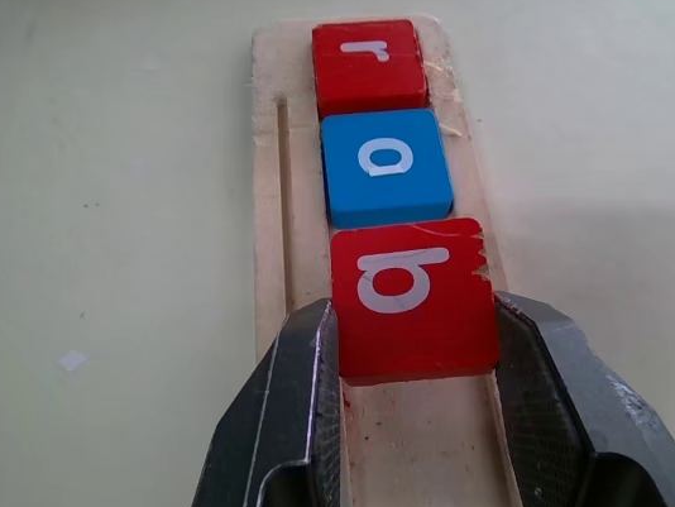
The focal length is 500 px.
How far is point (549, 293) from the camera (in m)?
0.122
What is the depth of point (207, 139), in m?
0.139
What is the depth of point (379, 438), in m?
0.105
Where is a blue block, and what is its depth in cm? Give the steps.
Location: (386, 159)
Edge pixels: (325, 174), (445, 161)
Span in the image = sqrt((445 - 325)**2 + (174 - 161)**2) = 121 px
Physical span ~ 3.1 cm
Distance = focal length * physical span / span in the image = 500 * 3.1 / 121 = 12.8 cm
